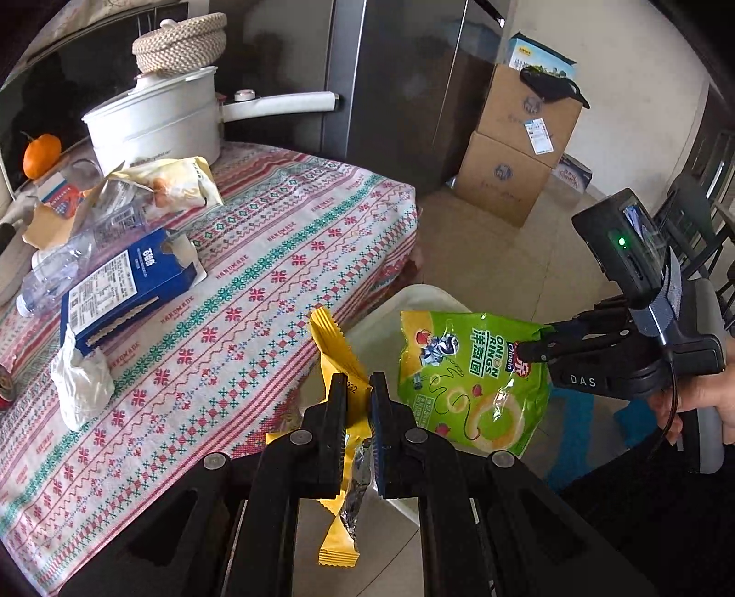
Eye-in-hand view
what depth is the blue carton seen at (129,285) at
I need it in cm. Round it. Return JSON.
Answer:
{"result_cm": 20}
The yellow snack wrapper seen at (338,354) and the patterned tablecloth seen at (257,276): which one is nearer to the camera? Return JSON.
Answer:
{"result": "yellow snack wrapper"}
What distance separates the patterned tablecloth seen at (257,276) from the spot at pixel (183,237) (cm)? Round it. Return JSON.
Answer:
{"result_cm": 12}
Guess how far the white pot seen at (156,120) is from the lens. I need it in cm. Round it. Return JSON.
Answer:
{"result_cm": 23}
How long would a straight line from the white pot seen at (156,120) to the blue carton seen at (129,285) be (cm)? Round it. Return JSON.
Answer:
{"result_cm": 23}
